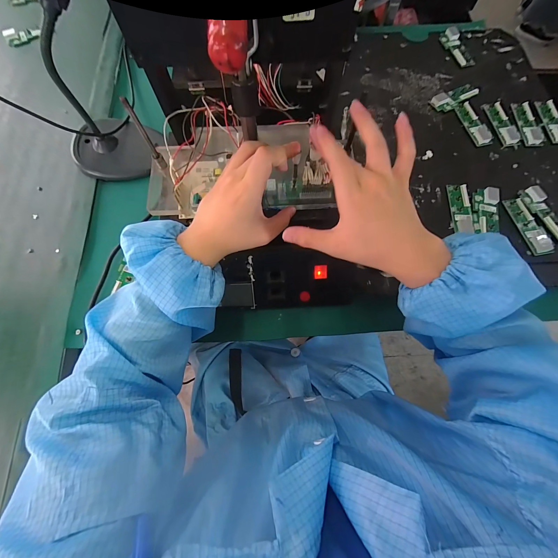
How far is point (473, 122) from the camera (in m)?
0.473
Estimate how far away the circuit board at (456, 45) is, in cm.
54.0
